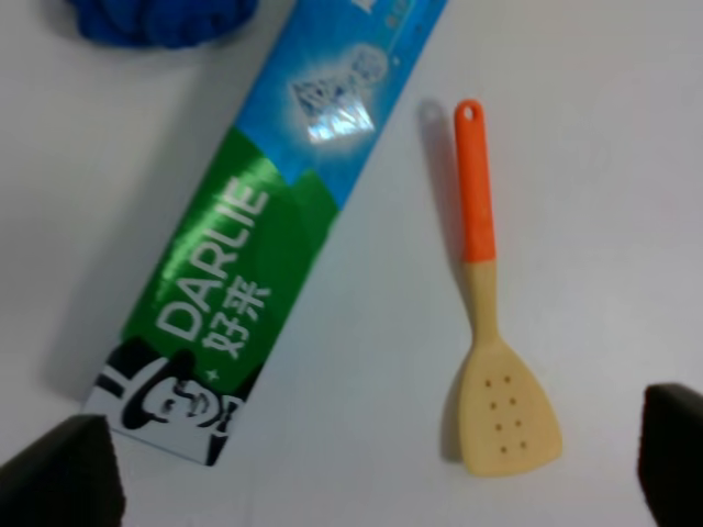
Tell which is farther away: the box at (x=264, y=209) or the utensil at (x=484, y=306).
The utensil.

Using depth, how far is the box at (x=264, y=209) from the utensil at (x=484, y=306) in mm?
117 mm.

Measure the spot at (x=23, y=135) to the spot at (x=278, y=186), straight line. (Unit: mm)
115 mm.

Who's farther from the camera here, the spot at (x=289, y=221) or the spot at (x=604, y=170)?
The spot at (x=604, y=170).

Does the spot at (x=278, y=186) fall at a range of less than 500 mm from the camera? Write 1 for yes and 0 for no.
1

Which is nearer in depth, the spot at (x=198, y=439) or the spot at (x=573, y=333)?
The spot at (x=198, y=439).

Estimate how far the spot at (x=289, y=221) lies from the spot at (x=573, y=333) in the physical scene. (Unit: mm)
160 mm.

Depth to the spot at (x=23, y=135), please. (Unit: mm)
281 mm.

